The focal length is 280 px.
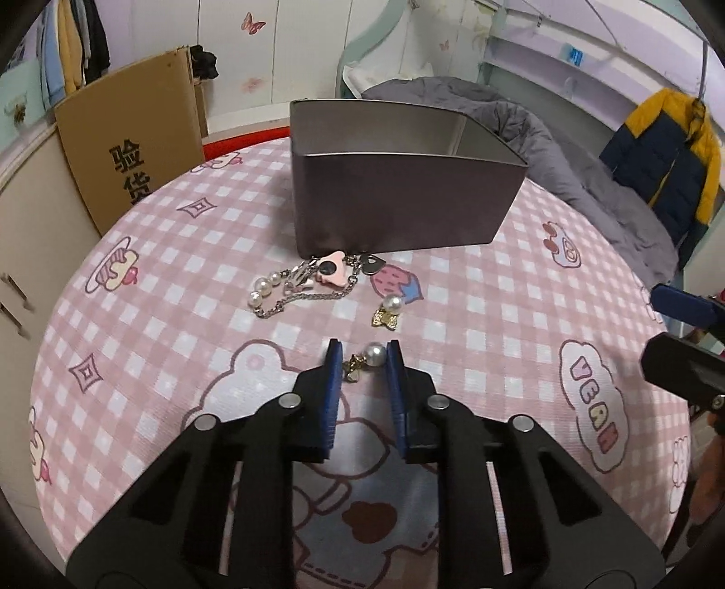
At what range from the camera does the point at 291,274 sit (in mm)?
152

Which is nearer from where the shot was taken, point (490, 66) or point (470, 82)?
point (470, 82)

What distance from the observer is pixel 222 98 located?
42.50 inches

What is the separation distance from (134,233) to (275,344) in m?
0.150

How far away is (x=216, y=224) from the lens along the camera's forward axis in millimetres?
171

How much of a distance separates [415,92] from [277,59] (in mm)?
732

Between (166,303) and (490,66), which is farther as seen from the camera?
(490,66)

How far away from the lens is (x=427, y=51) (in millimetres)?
1319

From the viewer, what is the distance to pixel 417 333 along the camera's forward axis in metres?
0.139

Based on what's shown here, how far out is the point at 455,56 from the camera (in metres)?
1.397

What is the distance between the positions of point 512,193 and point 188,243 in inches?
8.40

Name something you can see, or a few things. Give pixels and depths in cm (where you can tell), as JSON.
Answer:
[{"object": "pearl earring", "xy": [368, 359], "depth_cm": 12.5}, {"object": "round tabletop", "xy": [498, 290], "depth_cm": 16.5}, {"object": "grey metal tin", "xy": [399, 199], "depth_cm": 14.2}, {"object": "pearl-and-chain bracelet", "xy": [290, 290]}]

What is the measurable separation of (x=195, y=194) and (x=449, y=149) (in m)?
0.218

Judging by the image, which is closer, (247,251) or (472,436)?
(472,436)

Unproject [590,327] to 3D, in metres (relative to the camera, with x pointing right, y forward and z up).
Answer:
(0.165, 0.154, -0.035)

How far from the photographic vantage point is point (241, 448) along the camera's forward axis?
0.062m

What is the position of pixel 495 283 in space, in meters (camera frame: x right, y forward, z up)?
(0.084, 0.168, -0.002)

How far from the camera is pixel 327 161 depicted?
11.4 cm
